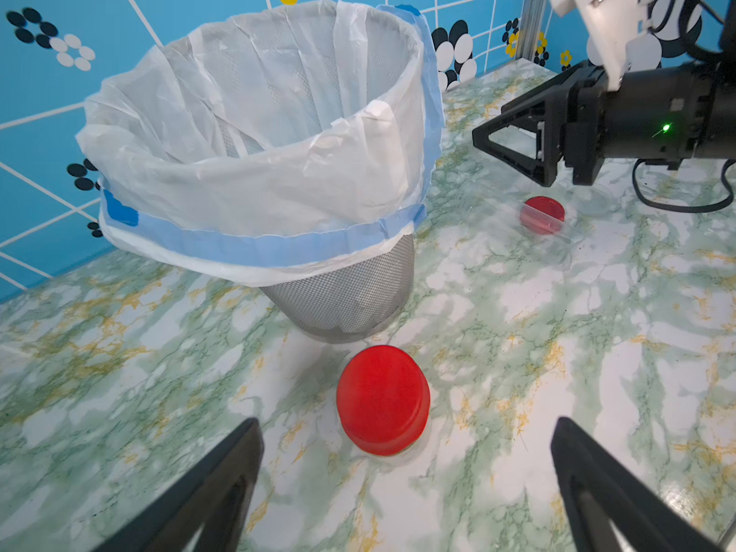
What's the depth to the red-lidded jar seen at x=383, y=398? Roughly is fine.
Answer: 0.23 meters
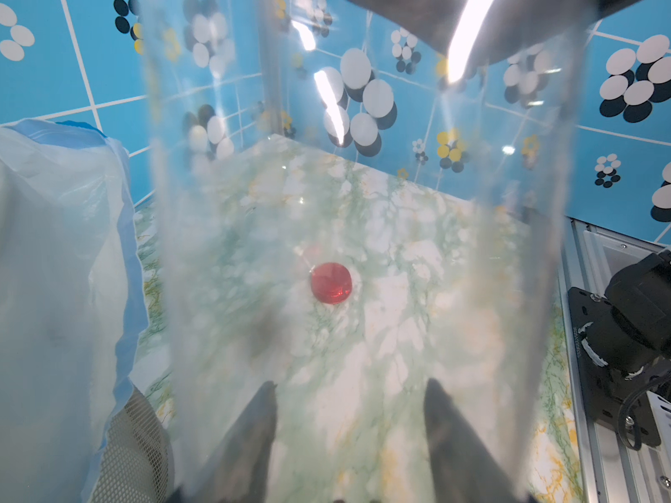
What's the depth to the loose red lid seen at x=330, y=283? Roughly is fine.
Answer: 0.43 meters
